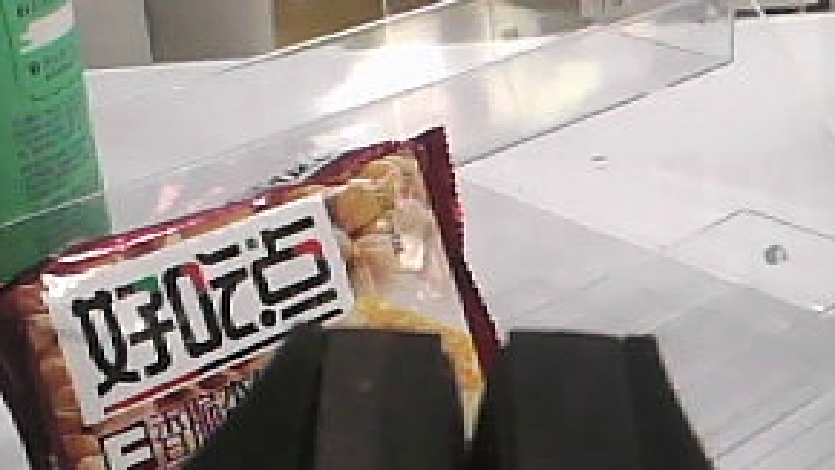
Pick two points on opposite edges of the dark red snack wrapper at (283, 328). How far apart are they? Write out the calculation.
Physical span ≈ 12.8 cm
Opposite edges: (15, 420), (465, 267)
Span in the image = √((465 − 15)² + (420 − 267)²) = 475 px
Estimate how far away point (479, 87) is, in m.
0.463
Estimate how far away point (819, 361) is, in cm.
51.6
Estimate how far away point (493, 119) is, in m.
0.464
